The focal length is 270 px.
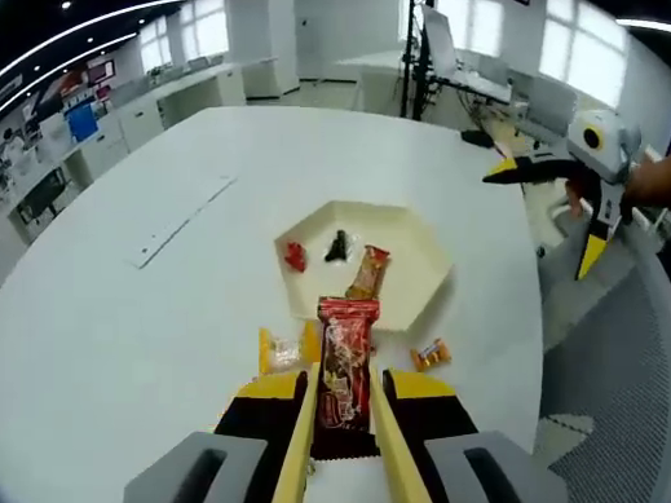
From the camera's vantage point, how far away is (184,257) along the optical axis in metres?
0.375

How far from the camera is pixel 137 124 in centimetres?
164.4

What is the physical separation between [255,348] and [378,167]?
414 mm

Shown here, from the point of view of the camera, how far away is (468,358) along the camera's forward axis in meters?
0.255

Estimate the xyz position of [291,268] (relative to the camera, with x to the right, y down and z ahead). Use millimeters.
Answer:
(-55, 21, 339)

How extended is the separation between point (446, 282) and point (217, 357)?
0.291 m

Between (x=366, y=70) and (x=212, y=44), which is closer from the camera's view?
(x=366, y=70)

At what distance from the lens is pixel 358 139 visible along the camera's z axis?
2.089ft

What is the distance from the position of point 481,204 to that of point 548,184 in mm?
2259

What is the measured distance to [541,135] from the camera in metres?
1.747

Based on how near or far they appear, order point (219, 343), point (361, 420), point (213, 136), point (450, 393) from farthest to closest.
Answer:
point (213, 136) → point (219, 343) → point (361, 420) → point (450, 393)

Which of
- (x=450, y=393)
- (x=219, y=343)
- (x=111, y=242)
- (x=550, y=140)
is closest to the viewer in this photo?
(x=450, y=393)

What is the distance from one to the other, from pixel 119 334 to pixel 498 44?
4836 mm

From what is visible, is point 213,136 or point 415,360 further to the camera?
point 213,136

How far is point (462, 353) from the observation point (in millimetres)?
260

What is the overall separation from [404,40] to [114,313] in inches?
184.01

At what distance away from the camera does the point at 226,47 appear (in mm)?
3459

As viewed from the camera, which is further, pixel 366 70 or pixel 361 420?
pixel 366 70

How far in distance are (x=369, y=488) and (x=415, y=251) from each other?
0.291m

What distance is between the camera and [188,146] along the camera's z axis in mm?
696

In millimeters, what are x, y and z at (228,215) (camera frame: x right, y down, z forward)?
(-185, -62, 443)

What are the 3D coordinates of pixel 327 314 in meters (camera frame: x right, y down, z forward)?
(-0.004, 0.036, 0.152)

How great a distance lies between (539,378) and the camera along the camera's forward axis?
0.223 m
